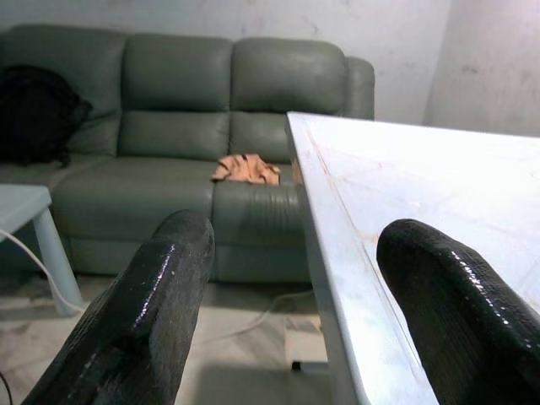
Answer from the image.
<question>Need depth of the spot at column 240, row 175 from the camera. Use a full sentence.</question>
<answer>Along the camera's viewing axis, the spot at column 240, row 175 is 46.0 in out.</answer>
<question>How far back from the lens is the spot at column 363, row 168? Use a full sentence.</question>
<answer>Looking through the camera, the spot at column 363, row 168 is about 20.1 in away.</answer>
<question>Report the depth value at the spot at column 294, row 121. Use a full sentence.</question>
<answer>The camera's distance to the spot at column 294, row 121 comes out to 29.2 in.</answer>
